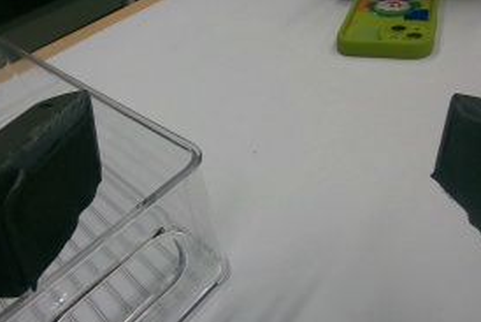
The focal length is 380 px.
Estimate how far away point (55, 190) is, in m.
0.077
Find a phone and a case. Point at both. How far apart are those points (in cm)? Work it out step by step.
Phone: pixel (388, 27), depth: about 32.2 cm
Case: pixel (137, 270), depth: about 18.5 cm
Offset in the image plane: about 23.3 cm
Depth offset = 32.2 - 18.5 = 13.7 cm
Straight-line distance = sqrt(offset in the image plane^2 + depth offset^2) = sqrt(23.3^2 + 13.7^2) = 27.0 cm
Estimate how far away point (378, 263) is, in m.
0.172
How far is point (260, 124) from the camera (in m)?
0.267
